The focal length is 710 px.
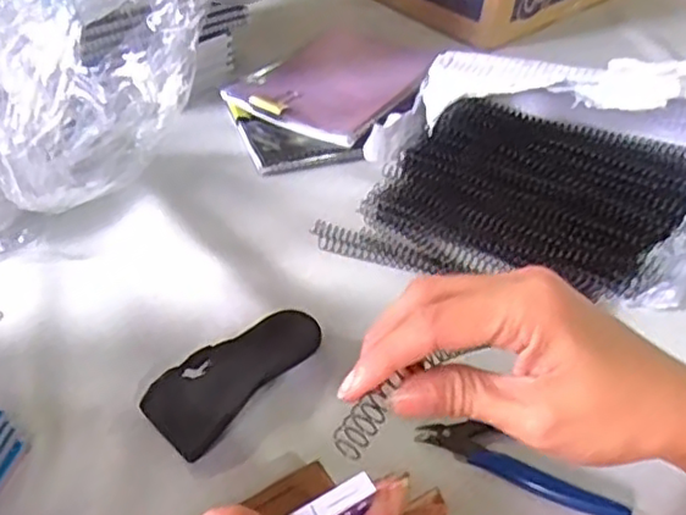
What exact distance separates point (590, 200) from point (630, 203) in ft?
0.097

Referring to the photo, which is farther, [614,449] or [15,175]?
[15,175]

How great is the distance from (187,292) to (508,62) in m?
0.306

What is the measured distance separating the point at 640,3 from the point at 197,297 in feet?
2.446

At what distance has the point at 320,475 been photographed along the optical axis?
15.79 inches

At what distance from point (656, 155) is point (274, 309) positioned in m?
0.336

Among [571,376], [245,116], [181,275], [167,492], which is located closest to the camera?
[571,376]

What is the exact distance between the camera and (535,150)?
0.588m

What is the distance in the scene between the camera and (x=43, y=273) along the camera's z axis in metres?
0.541

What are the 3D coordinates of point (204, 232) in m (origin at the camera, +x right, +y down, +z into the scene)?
(-0.112, -0.020, 0.572)

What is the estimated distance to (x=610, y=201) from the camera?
1.817ft

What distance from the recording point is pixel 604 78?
0.506m

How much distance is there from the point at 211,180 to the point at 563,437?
0.445m

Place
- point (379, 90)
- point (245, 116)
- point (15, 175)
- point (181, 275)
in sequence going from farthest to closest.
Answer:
1. point (379, 90)
2. point (245, 116)
3. point (181, 275)
4. point (15, 175)

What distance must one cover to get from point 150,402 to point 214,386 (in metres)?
0.042

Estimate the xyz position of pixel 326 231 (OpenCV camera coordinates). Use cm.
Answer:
(-1.3, -2.1, 58.0)

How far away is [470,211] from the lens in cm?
57.7

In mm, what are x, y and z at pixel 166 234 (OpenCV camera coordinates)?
(-141, -18, 569)

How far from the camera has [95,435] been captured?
17.26 inches

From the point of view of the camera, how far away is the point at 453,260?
55.5cm

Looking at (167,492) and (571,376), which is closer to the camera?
(571,376)

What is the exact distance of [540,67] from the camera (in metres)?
0.548
